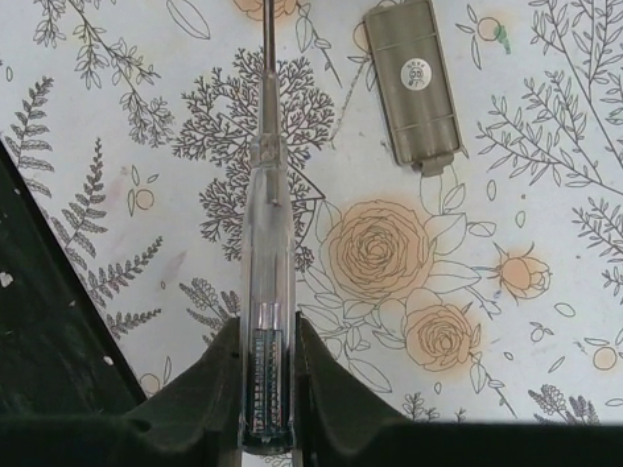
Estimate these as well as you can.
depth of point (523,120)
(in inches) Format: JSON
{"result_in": 7.7}
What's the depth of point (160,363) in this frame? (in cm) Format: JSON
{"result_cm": 19.9}
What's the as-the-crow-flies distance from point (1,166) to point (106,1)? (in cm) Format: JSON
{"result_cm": 7.3}
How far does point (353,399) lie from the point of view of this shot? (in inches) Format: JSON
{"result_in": 3.4}
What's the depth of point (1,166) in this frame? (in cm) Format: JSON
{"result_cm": 19.2}
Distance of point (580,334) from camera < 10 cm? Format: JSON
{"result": false}
